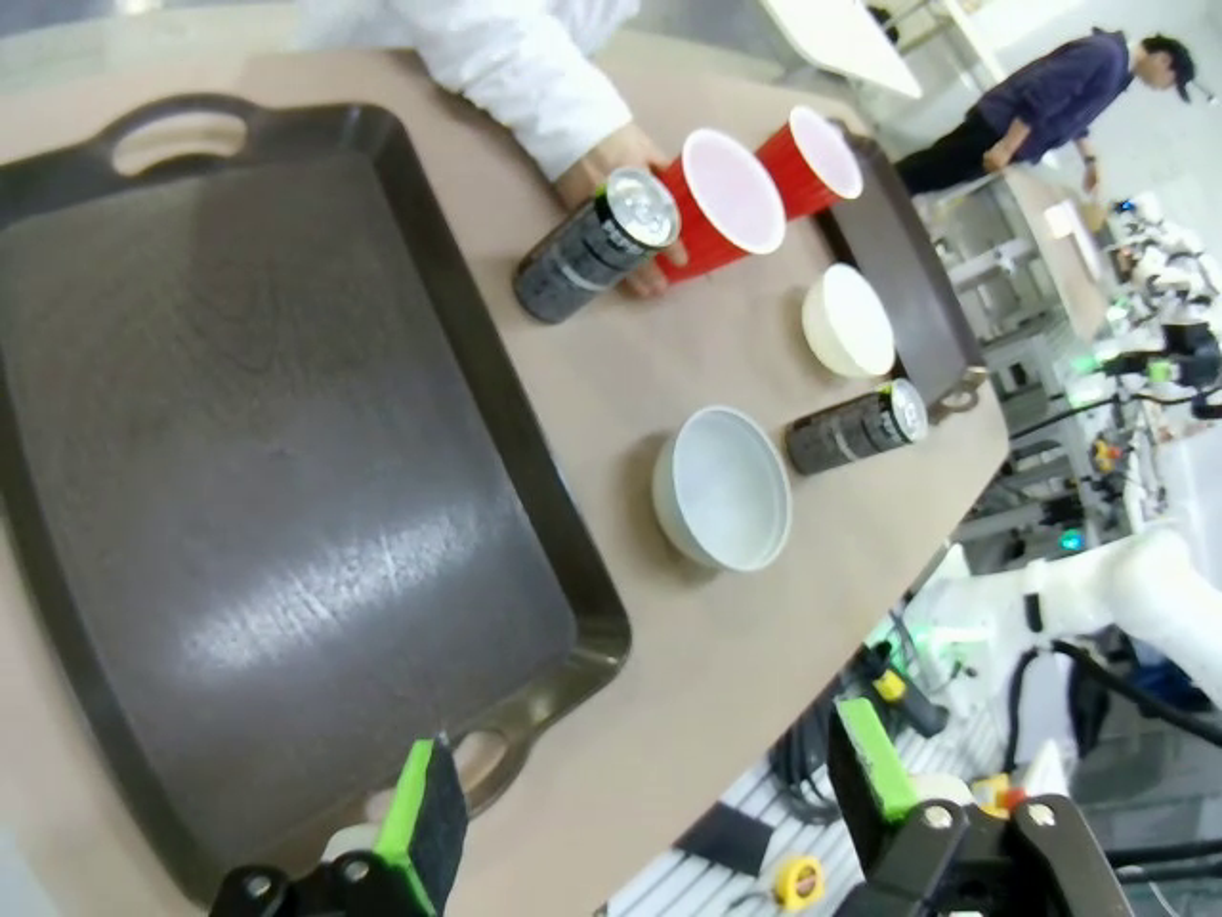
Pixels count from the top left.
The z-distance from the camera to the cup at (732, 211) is 17.4 in.
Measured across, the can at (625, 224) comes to 1.9 in.
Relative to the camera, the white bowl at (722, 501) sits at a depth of 19.9 in.
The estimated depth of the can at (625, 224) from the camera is 14.1 in.
